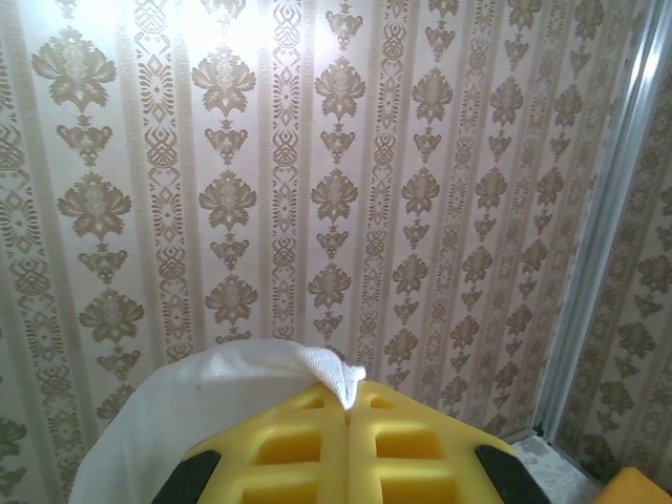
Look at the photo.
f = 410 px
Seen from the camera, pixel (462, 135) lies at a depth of 61.0 centimetres.
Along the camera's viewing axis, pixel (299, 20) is 46.0 centimetres out.
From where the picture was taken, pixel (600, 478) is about 86.3 centimetres away.
